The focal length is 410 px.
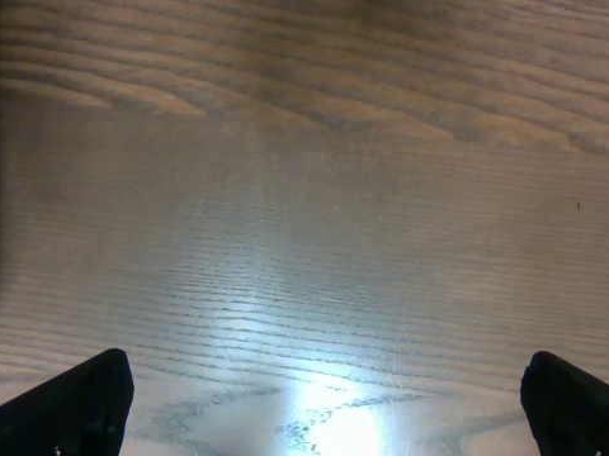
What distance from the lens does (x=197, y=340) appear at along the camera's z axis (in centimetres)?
28.8

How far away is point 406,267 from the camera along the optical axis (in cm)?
28.1

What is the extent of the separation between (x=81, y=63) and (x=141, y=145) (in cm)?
6.1

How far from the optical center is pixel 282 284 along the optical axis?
0.282 metres

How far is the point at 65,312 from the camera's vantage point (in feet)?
0.936

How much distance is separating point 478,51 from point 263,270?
0.203 m

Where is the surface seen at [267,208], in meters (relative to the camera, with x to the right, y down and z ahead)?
(-0.024, -0.013, 0.276)

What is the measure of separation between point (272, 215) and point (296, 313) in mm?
69

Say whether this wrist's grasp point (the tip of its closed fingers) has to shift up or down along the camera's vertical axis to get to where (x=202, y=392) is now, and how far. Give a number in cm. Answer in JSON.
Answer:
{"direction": "down", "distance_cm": 8.2}

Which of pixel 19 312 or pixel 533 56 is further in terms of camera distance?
pixel 19 312

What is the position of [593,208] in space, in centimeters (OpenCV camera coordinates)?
(20.1, -1.4, 27.5)

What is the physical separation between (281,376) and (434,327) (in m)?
0.114

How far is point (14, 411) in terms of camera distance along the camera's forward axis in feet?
0.224

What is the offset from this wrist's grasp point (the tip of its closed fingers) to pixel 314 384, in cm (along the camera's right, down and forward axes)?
(0.3, 7.7, 19.7)

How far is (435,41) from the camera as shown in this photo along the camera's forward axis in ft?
0.856

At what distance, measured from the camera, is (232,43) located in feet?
0.860

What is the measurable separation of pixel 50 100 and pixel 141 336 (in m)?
0.164

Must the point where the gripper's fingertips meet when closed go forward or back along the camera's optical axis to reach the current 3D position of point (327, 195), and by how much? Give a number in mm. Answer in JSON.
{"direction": "forward", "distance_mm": 179}

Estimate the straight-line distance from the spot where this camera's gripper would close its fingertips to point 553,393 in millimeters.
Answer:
49

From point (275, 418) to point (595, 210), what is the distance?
269mm

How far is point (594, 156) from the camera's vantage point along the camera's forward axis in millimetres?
270

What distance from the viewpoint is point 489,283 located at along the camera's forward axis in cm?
28.2

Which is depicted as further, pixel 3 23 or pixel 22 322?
pixel 22 322

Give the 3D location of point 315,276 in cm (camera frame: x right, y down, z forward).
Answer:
(0.8, 3.3, 28.2)
